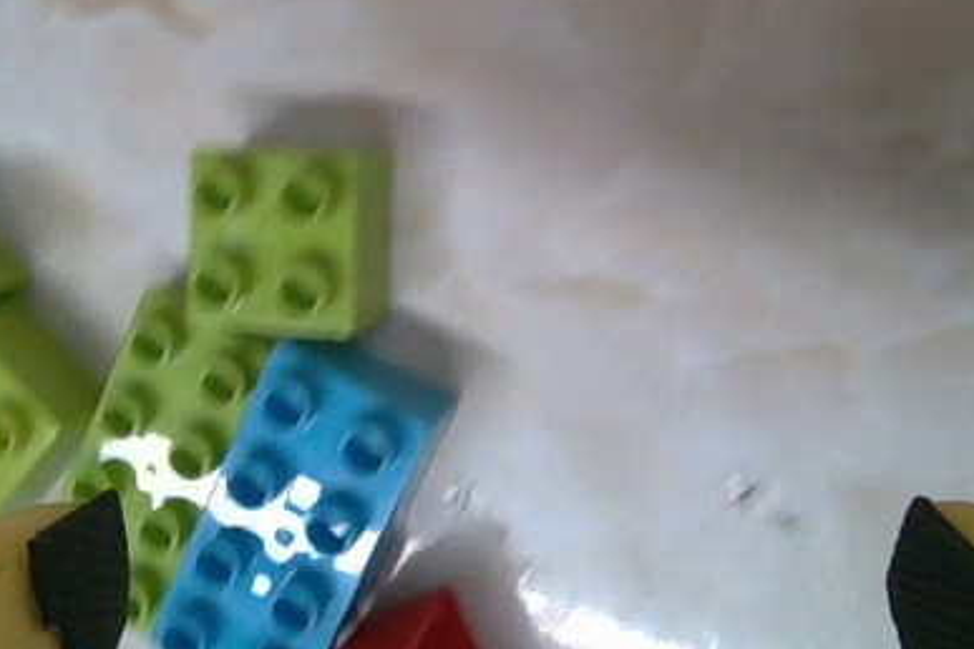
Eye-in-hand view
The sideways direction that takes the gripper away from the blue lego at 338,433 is right.
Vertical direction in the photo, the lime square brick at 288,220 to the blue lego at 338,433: down.
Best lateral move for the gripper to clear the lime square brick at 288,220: right.
